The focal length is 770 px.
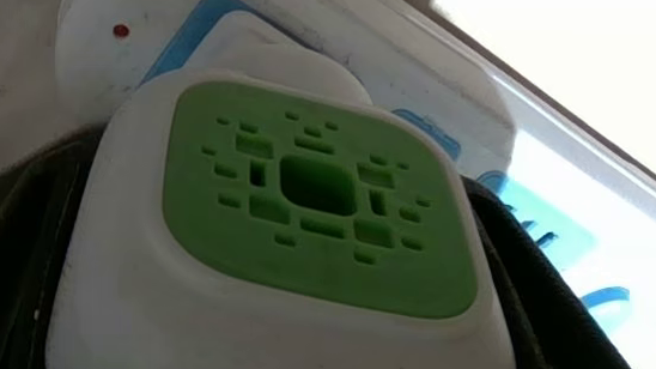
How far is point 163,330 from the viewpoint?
0.242ft

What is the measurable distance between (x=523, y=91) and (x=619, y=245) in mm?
45

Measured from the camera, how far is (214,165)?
8.8 cm

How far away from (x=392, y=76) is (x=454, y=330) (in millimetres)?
86

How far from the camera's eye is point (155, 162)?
0.086m

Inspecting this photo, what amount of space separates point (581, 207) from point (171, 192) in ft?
0.425

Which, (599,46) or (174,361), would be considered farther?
(599,46)

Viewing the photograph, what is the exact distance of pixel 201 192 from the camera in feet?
0.277

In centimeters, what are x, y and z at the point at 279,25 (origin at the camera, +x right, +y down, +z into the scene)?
(-1.0, -3.0, 14.9)

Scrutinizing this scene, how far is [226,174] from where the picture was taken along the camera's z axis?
0.089 metres

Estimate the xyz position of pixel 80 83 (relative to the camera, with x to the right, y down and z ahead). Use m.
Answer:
(-0.050, -0.021, 0.151)

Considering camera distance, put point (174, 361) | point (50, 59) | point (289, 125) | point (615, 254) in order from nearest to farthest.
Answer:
point (174, 361) < point (289, 125) < point (50, 59) < point (615, 254)

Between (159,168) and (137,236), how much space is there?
10 mm

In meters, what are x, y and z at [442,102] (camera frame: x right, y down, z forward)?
(0.023, -0.017, 0.168)

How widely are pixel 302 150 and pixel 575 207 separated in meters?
0.113

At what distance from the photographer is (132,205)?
0.267 ft

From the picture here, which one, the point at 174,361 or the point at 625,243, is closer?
the point at 174,361

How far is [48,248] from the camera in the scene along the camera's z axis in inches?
3.51

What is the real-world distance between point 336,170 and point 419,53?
2.97 inches

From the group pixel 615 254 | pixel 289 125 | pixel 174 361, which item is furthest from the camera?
pixel 615 254

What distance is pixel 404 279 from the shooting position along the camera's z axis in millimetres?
85

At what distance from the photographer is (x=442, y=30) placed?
176mm
